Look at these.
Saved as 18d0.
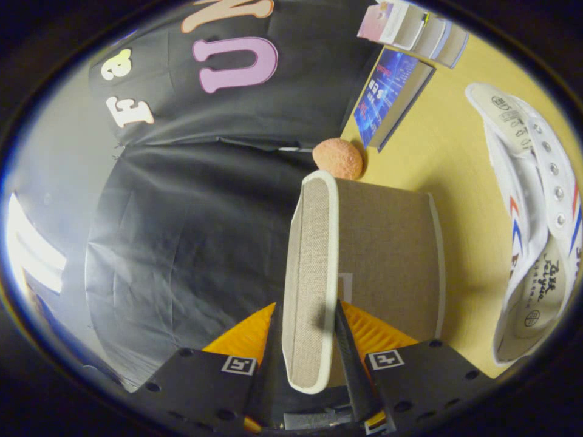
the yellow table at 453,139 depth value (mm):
196
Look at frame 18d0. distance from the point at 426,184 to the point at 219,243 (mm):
676
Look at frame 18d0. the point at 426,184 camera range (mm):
268
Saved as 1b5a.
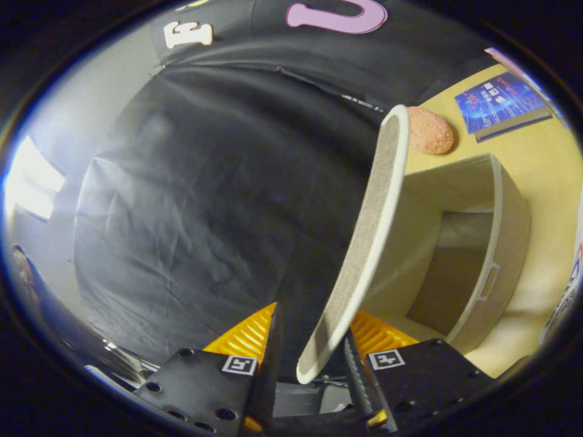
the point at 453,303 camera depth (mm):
275
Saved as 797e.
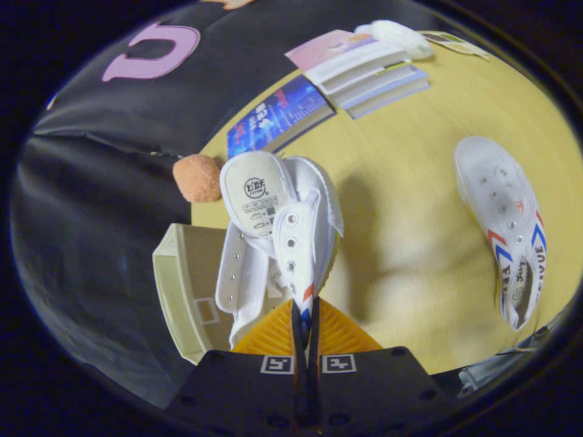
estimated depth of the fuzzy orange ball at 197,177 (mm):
485
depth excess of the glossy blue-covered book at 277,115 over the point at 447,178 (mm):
194
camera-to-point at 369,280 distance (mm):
274
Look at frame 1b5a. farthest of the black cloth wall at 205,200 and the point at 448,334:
black cloth wall at 205,200
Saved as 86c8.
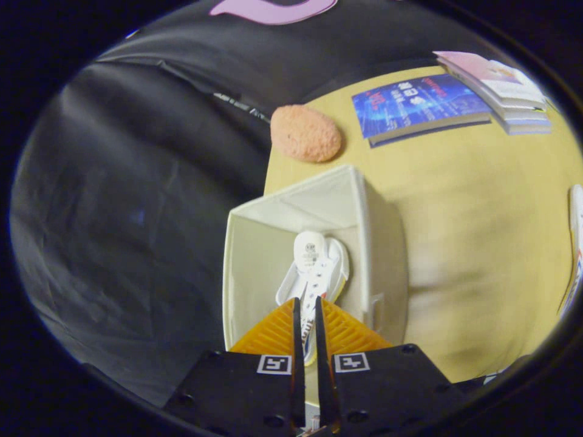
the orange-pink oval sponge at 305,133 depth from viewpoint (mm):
389
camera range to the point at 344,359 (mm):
58
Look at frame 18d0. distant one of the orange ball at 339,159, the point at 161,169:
point at 161,169
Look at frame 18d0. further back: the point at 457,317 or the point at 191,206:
point at 191,206
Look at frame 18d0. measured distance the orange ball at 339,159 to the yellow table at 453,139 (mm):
300
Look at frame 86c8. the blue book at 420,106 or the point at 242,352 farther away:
blue book at 420,106
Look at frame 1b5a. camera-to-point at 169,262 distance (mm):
529
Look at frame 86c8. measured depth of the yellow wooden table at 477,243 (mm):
185
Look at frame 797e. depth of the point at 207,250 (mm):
274
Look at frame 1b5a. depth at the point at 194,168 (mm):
562
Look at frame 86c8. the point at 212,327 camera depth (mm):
490
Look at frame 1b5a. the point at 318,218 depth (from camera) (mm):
596
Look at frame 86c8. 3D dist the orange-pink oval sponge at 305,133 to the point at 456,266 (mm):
397
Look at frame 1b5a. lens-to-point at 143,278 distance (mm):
509
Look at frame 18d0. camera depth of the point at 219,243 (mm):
703
